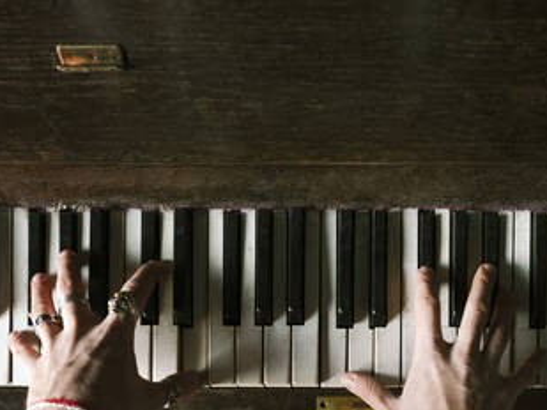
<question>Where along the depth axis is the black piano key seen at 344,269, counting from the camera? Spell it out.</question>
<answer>fifty-five centimetres</answer>
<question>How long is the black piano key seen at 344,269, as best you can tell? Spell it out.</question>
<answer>ten centimetres</answer>
